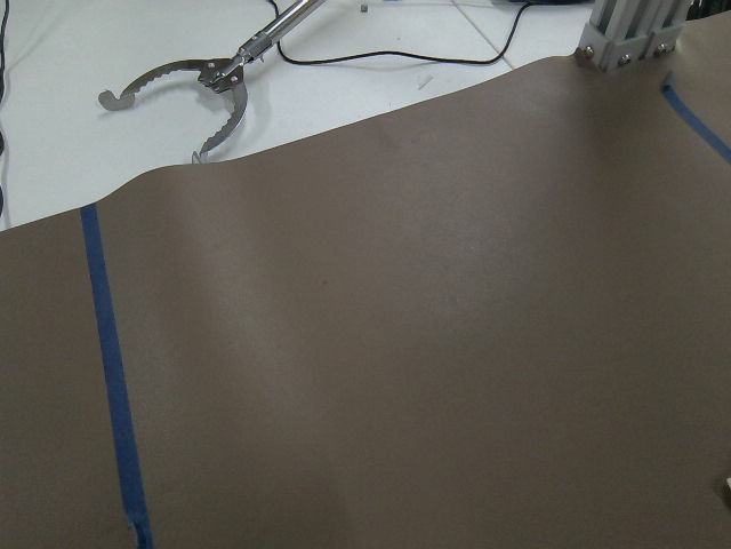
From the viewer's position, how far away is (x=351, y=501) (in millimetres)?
241

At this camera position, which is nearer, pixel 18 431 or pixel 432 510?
pixel 432 510

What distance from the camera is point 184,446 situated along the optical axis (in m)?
0.257

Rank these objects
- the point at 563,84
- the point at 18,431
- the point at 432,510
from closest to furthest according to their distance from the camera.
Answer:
the point at 432,510
the point at 18,431
the point at 563,84

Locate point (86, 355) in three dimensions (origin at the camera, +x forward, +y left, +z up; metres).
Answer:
(0.285, 0.150, -0.042)

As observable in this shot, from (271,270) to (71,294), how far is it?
0.116 m

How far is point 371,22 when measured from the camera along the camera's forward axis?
619mm

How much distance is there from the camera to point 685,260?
0.305 m

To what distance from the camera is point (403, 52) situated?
1.925ft

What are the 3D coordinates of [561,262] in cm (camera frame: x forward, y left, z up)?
(30.7, -11.3, 0.9)

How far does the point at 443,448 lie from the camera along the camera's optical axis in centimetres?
25.3

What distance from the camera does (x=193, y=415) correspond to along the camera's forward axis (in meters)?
0.265

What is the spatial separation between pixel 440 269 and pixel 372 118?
0.135 metres

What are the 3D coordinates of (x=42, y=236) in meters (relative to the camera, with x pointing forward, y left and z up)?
(0.330, 0.201, 0.026)

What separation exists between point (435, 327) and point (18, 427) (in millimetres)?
218

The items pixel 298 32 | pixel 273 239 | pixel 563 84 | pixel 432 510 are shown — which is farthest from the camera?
pixel 298 32

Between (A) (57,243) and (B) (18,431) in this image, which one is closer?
(B) (18,431)

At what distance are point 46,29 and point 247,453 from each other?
2.072 ft

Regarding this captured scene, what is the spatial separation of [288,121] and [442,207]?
0.857ft

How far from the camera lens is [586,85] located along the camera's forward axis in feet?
1.270

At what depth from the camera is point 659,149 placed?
1.156ft

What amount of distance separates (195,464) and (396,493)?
96 millimetres

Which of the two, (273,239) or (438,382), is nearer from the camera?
(438,382)
